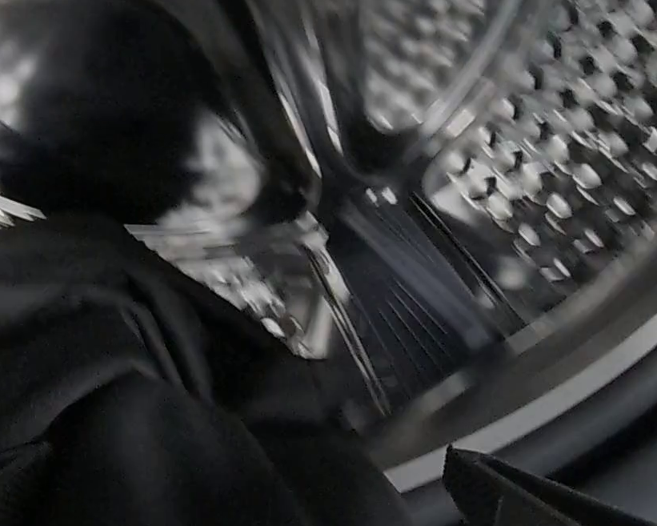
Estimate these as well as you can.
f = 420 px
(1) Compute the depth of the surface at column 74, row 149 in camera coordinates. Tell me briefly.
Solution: Estimated at 21.9 cm.
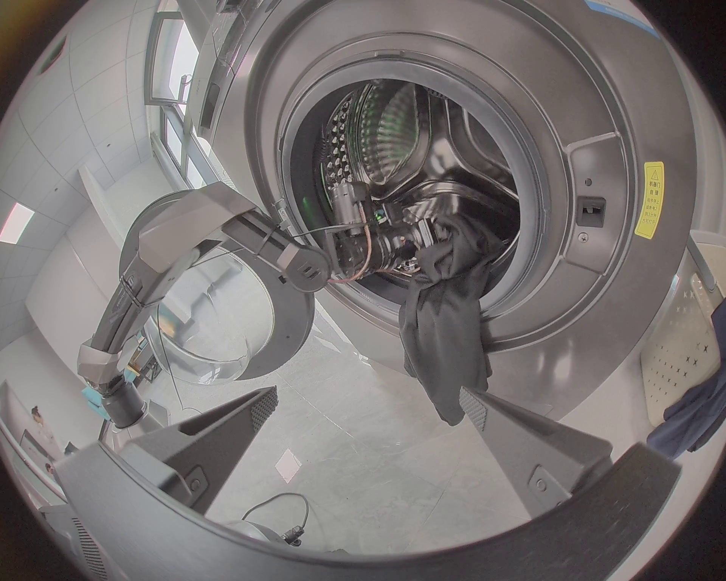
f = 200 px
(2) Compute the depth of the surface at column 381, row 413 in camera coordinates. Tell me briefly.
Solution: Estimated at 49.7 cm.
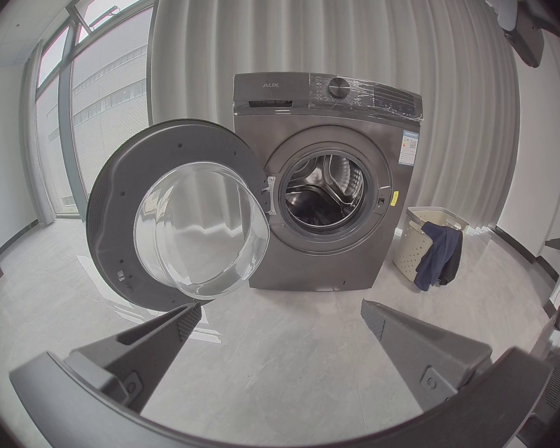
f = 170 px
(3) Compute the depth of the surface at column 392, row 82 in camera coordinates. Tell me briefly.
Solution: Estimated at 72.5 cm.
